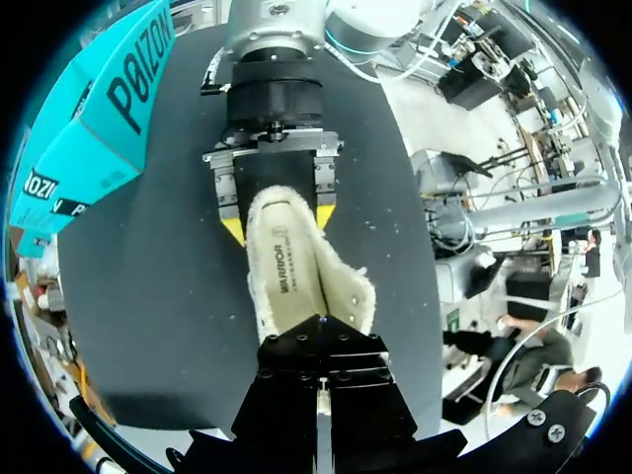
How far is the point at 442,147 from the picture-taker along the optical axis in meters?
1.381

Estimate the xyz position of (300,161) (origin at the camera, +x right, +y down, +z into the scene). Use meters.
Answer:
(-0.028, -0.105, 0.256)

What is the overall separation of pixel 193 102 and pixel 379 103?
315mm

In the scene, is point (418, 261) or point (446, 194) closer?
point (418, 261)

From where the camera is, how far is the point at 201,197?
218 millimetres

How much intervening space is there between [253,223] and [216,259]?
7.0 centimetres

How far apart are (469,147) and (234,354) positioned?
7.636 feet

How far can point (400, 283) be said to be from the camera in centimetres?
28.4

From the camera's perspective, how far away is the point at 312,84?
12.7 cm

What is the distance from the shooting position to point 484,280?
2.733ft

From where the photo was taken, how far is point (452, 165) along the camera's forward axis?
2.867ft

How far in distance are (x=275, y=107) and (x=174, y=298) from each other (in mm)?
232

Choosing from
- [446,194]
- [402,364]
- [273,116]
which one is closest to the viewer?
[273,116]

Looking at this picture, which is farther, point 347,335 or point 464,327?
point 464,327

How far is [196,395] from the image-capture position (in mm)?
189

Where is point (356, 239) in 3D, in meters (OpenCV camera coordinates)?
(0.045, -0.004, 0.269)

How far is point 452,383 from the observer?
1.231m

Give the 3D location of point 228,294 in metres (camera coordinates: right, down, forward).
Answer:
(-0.108, 0.061, 0.220)

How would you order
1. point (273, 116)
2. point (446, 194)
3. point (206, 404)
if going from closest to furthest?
1. point (273, 116)
2. point (206, 404)
3. point (446, 194)

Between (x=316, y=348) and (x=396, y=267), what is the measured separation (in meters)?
0.233

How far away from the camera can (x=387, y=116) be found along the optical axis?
30.8 centimetres

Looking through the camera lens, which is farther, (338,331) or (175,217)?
(175,217)

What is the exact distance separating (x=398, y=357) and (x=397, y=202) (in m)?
0.240
